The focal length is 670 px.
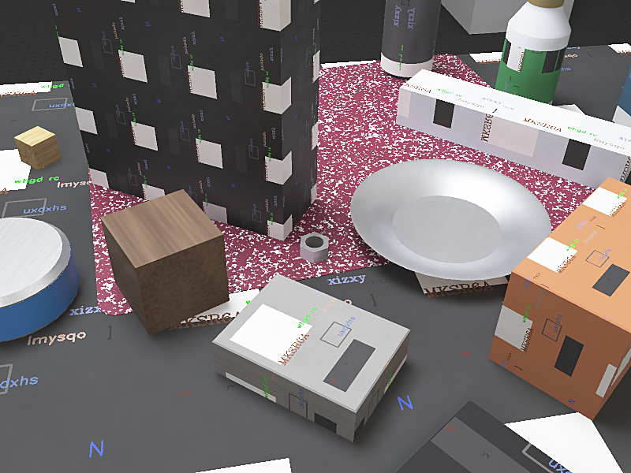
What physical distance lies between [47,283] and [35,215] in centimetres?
12.1

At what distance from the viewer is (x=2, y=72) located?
8.143 feet

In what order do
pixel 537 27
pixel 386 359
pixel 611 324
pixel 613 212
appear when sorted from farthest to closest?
pixel 537 27 → pixel 613 212 → pixel 386 359 → pixel 611 324

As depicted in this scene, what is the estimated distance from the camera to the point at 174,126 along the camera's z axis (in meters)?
0.454

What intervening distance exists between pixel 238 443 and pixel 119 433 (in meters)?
0.063

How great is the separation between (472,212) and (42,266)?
0.299 m

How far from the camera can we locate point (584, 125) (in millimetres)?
536

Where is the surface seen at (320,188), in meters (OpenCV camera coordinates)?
(0.004, -0.038, 0.528)

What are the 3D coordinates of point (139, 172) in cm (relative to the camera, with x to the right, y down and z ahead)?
(-13.1, -4.8, 49.6)

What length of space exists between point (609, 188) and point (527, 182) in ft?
0.420

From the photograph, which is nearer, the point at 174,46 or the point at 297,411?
the point at 297,411

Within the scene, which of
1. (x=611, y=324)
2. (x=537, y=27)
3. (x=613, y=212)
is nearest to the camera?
(x=611, y=324)

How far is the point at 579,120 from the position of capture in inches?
21.36

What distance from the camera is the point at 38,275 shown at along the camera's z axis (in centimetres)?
39.4

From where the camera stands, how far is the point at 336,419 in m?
0.346

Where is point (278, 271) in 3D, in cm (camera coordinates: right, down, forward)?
(-2.5, 2.4, 45.1)

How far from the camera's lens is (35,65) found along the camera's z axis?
8.310 ft

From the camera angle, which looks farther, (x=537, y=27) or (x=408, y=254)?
(x=537, y=27)

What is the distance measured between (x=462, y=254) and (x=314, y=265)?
0.103 meters

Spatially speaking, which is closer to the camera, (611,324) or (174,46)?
(611,324)

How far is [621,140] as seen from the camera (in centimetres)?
51.9

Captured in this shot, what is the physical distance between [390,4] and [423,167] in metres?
0.204

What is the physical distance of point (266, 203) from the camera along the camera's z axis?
46.1cm
